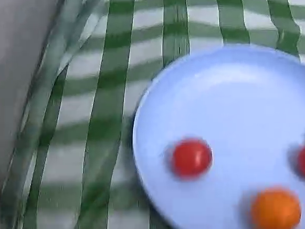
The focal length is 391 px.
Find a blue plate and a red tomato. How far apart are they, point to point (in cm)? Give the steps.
Blue plate: at (240, 85), depth ≈ 33.7 cm
Red tomato: at (192, 157), depth ≈ 28.8 cm
Offset in the image plane ≈ 8.2 cm
Depth offset = 33.7 - 28.8 = 4.9 cm
Distance = sqrt(offset in the image plane^2 + depth offset^2) = sqrt(8.2^2 + 4.9^2) = 9.6 cm
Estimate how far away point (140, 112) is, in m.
0.30
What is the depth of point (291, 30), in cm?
38.1
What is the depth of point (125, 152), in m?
0.30
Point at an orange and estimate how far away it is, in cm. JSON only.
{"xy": [276, 211], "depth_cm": 26.2}
